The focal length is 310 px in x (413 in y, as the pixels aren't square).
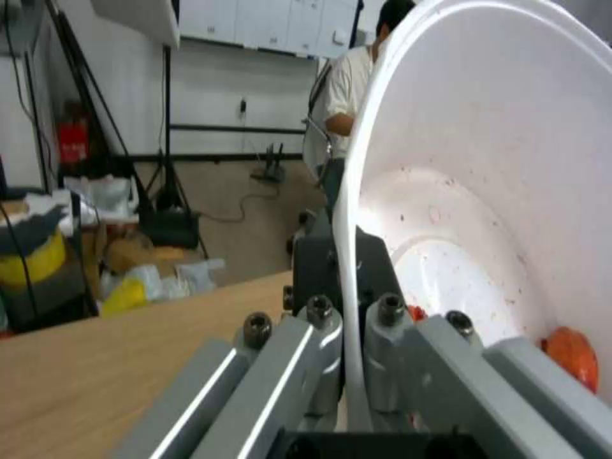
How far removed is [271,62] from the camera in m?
2.739

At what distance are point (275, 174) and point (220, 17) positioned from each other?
1.096 m

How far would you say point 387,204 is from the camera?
0.209 metres

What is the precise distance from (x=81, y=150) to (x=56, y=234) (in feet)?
5.383

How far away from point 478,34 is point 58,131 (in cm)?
240.8

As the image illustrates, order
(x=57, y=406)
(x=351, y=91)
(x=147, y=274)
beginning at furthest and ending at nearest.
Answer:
(x=351, y=91) → (x=147, y=274) → (x=57, y=406)

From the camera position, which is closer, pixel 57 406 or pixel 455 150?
pixel 455 150

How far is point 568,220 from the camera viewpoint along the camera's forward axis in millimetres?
202

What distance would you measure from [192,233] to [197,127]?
98.6cm

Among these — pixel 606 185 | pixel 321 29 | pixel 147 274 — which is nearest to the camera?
pixel 606 185

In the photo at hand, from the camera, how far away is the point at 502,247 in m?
0.218

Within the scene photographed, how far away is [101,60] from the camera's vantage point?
210.5cm

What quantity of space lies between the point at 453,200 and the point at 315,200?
8.687 feet

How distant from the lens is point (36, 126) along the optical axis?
125.5 cm

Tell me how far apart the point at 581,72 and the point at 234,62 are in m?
2.694

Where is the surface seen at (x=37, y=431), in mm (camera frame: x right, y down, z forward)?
(-326, 183, 373)

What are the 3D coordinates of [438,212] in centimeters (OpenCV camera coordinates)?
(9.5, -1.0, 21.7)

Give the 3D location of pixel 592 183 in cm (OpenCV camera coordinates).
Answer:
(18.1, -2.3, 19.1)

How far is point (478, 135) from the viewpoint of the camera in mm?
210

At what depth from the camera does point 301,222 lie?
249.8 cm

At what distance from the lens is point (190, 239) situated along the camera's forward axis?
188.4 cm

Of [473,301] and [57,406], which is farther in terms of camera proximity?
[57,406]

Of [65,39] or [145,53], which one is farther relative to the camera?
[145,53]
